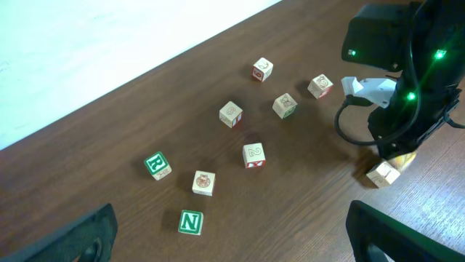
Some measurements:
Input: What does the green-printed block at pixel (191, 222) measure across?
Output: Around 3.1 cm
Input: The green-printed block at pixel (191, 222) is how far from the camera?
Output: Around 33.5 cm
